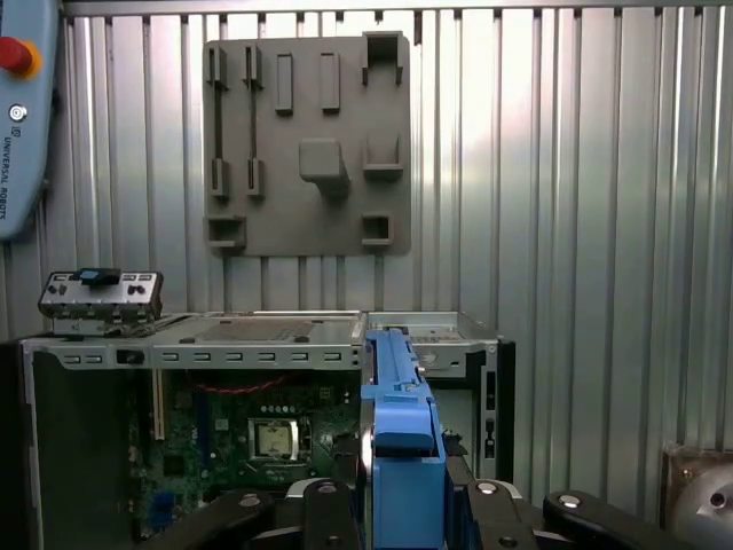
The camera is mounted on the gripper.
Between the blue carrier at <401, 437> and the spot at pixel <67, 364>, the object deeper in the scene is the spot at pixel <67, 364>.
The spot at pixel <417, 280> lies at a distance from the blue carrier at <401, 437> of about 13.6 inches.
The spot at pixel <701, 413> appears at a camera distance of 18.5 inches.
